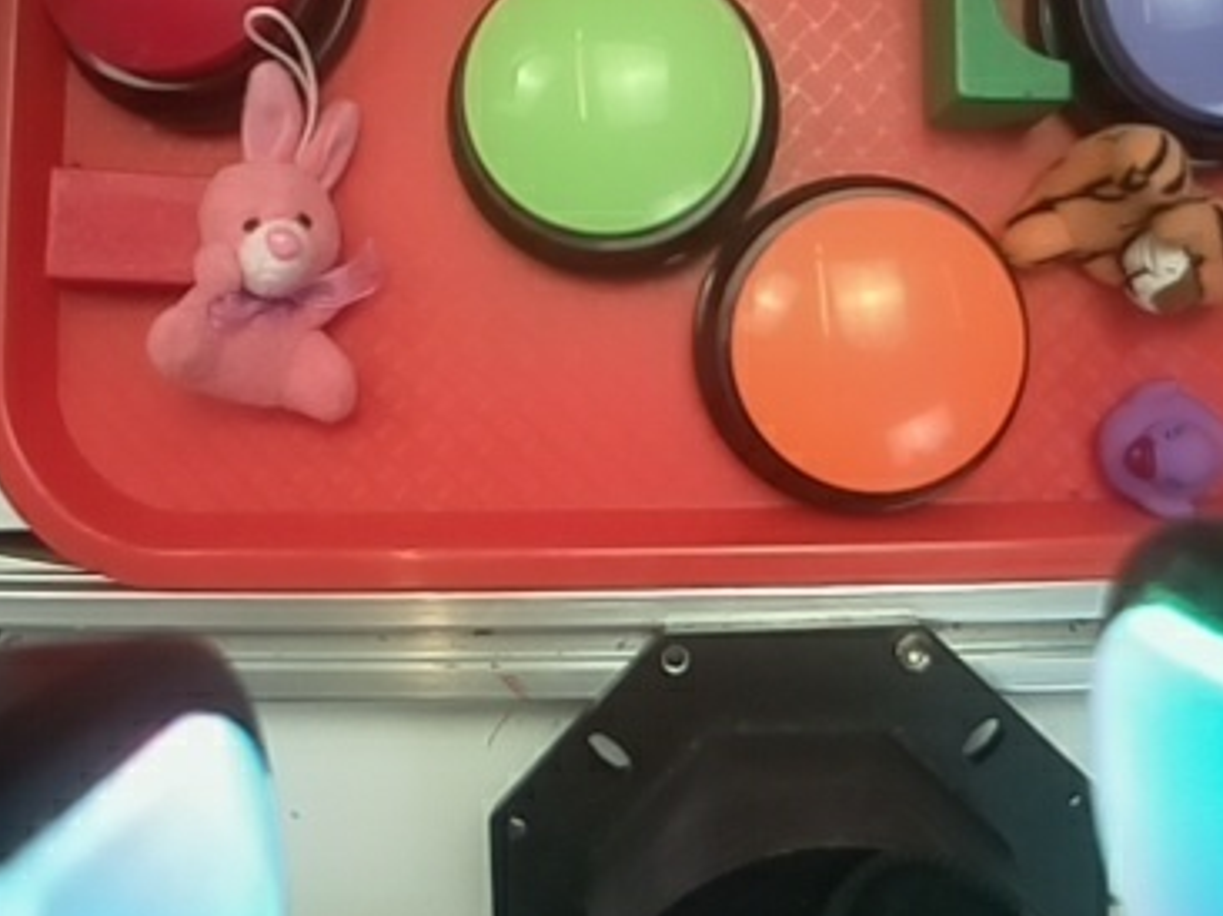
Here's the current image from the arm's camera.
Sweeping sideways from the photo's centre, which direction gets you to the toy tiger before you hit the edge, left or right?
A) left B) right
B
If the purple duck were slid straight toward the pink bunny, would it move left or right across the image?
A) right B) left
B
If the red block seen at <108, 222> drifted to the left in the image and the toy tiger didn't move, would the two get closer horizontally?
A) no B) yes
A
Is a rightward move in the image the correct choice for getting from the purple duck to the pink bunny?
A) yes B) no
B
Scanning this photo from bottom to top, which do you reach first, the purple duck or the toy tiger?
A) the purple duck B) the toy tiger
A
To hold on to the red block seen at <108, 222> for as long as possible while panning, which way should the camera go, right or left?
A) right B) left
B
